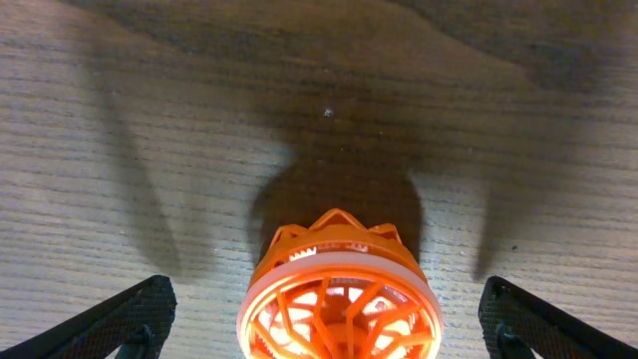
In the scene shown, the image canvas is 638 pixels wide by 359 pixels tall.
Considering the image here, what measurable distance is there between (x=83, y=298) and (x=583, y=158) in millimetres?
156

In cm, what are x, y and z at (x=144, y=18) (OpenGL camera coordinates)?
(-3.9, 3.6, -7.1)

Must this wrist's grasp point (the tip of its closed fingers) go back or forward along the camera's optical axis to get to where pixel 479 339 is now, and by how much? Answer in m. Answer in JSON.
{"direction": "forward", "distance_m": 0.018}

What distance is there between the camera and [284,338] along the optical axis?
3.06 inches

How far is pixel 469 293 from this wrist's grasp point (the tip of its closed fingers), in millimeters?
49

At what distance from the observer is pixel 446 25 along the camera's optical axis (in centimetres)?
7.1

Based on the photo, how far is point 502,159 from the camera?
0.084 meters

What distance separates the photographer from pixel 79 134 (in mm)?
82

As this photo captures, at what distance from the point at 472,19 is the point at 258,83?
0.050 m

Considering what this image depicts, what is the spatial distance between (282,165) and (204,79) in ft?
0.092

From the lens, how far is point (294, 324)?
76 millimetres

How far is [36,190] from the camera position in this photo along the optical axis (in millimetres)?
89

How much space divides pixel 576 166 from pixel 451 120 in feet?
0.123

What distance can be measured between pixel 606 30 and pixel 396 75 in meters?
0.047

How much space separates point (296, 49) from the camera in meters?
0.073

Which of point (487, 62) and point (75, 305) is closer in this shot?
point (487, 62)

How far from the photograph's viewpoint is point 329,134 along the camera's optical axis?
8.2 cm

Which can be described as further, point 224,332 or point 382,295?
point 224,332

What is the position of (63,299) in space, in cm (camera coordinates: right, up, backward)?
(-8.6, -4.0, -10.7)

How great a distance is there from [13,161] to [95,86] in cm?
3.4

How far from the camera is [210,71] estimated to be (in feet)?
0.248

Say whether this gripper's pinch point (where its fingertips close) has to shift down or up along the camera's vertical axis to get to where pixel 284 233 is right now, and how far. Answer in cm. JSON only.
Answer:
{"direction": "up", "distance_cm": 1.9}

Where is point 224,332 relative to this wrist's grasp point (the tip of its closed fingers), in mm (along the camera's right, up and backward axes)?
(-33, -20, -17)

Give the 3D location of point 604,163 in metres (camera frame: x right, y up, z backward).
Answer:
(0.074, 0.004, -0.084)

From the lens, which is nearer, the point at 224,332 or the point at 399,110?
the point at 399,110
